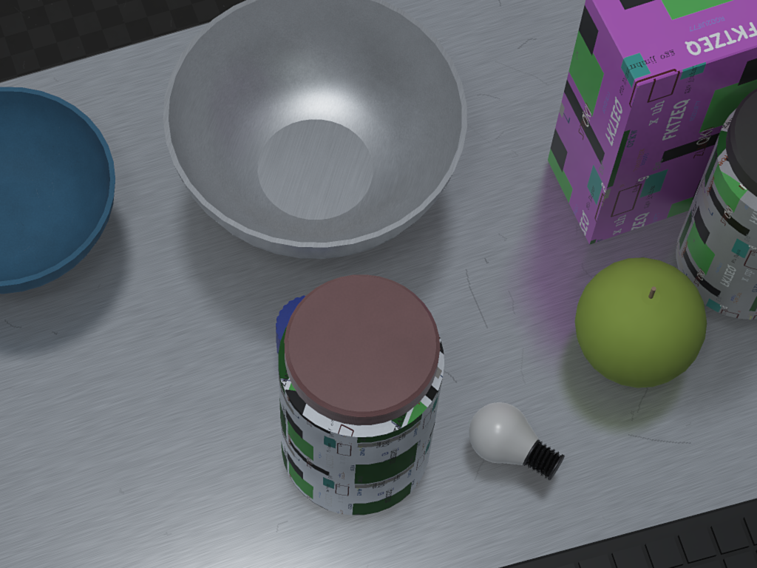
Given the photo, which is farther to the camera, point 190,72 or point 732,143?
point 190,72

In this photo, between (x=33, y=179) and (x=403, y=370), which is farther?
(x=33, y=179)

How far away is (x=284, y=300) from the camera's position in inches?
41.36

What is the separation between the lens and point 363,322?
0.887 m

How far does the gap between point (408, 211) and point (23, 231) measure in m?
0.225

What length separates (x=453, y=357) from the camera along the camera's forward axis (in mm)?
1039

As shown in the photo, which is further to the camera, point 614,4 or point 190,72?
point 190,72

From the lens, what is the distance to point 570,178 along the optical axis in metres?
1.066

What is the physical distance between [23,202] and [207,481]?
205 millimetres

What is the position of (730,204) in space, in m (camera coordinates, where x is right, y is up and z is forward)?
(0.186, 0.042, 0.958)

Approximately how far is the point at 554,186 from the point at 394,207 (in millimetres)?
101

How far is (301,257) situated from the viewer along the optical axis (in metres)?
1.011

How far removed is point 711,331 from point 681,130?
0.134m

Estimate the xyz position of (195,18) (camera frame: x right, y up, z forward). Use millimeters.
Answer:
(-217, 315, 2150)

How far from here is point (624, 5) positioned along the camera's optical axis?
93.5cm

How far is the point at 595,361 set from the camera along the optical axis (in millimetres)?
1003

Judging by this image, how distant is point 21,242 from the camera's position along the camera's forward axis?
1057mm

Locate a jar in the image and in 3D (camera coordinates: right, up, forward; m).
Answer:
(358, 393), at (-0.009, -0.053, 0.871)
